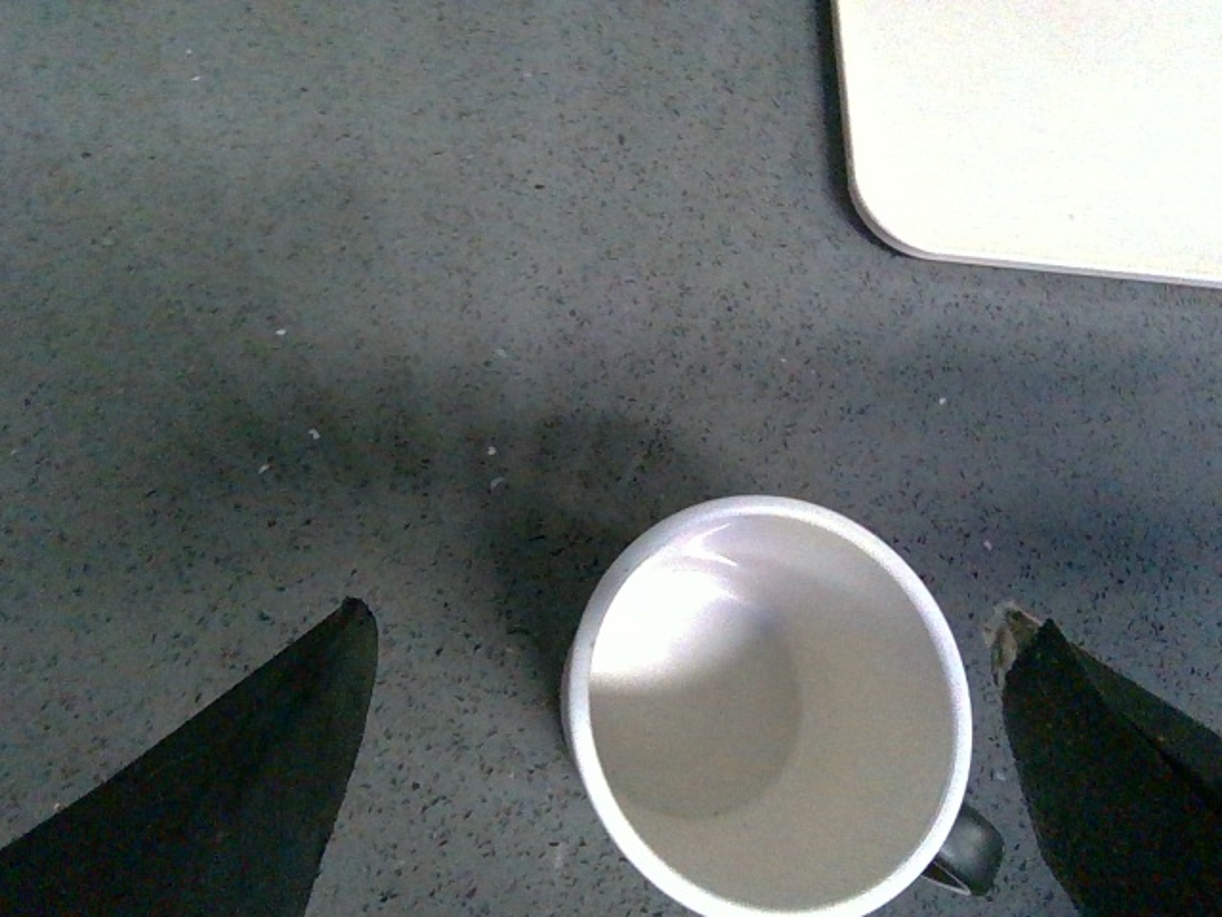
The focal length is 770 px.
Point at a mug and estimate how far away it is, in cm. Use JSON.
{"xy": [766, 705], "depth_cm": 24.6}
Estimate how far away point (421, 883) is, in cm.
22.2
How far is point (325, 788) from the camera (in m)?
0.087
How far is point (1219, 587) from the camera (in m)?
0.284
